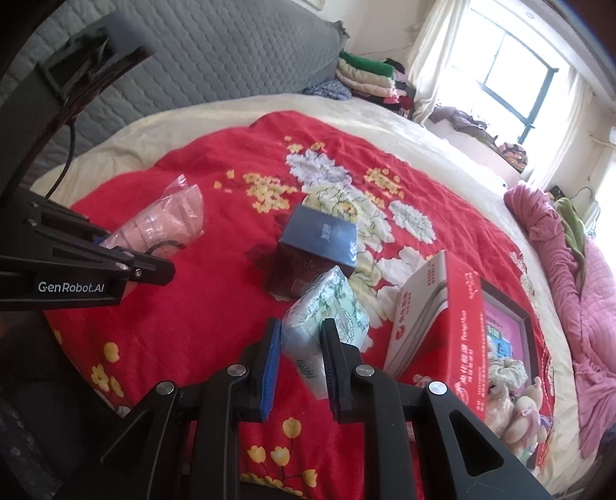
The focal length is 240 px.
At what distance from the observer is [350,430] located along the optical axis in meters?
0.166

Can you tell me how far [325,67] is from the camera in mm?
1199

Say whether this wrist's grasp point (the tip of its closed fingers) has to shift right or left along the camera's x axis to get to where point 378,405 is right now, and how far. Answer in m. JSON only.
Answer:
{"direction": "right", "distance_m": 0.020}

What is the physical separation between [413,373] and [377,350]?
0.222ft

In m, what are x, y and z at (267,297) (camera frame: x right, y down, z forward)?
(-0.038, 0.035, 0.247)

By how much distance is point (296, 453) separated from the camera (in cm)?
14.6

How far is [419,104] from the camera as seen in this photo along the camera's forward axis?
1853 mm

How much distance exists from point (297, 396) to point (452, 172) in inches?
40.41

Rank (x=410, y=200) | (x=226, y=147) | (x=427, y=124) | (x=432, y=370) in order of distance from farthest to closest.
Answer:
1. (x=427, y=124)
2. (x=410, y=200)
3. (x=226, y=147)
4. (x=432, y=370)

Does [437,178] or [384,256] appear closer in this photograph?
[384,256]

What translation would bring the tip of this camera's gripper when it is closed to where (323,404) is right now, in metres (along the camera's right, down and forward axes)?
(0.016, 0.085, 0.049)

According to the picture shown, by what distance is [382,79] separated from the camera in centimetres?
133.7

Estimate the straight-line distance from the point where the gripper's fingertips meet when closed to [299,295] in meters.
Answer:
0.120

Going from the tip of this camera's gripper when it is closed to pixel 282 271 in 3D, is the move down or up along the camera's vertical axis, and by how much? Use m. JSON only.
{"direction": "up", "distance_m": 0.029}

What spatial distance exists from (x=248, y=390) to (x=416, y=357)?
0.506 feet

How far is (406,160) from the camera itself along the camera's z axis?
671 millimetres

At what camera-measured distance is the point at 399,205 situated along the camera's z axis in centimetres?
43.2

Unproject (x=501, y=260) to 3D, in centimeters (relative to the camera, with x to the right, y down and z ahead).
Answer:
(46.0, -0.8, 41.0)

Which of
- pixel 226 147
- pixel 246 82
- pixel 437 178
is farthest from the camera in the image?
pixel 246 82

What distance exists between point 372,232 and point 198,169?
0.981 ft

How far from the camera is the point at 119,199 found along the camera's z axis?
255 millimetres

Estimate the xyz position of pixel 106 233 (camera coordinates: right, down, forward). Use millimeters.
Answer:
(-131, -20, 117)

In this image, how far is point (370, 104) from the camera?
135.4 cm

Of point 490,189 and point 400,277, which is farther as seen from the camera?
point 490,189

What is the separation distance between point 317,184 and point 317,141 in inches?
7.52

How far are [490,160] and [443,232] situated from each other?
2791 millimetres

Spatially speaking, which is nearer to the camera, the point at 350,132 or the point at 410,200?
the point at 410,200
